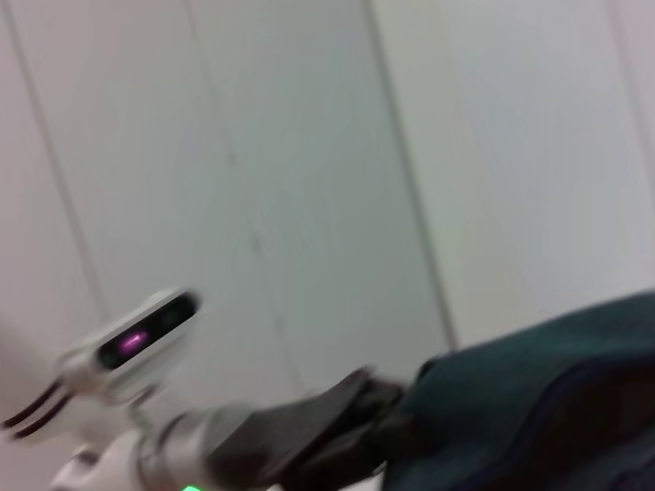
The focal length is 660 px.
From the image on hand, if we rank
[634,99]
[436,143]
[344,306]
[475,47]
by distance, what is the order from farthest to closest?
[344,306] → [436,143] → [475,47] → [634,99]

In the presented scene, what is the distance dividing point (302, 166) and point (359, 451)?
0.98m

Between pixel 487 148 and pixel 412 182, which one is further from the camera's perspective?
pixel 412 182

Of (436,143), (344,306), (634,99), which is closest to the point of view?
(634,99)

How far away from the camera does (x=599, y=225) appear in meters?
0.71

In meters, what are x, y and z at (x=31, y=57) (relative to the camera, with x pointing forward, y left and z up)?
(1.155, 0.511, 0.325)

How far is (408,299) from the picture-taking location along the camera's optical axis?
1.34 m

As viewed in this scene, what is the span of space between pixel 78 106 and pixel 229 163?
10.99 inches

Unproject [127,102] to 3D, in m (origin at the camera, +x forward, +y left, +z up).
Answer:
(1.190, 0.357, 0.257)

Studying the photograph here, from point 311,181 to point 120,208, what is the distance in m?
0.36

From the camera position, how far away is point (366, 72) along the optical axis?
4.071 ft

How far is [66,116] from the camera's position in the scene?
46.41 inches

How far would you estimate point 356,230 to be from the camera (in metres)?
1.29

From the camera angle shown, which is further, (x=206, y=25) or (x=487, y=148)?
(x=206, y=25)

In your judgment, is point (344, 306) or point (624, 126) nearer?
point (624, 126)

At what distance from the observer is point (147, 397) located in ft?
1.41

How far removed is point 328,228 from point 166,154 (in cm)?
33.3

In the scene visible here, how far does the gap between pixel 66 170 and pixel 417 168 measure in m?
0.63

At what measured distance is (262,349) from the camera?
1342 millimetres

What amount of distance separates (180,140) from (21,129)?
0.27 meters

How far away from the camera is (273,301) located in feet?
4.33

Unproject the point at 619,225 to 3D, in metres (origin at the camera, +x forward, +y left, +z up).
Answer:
(0.681, -0.300, 0.021)

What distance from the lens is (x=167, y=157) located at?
121.8 centimetres
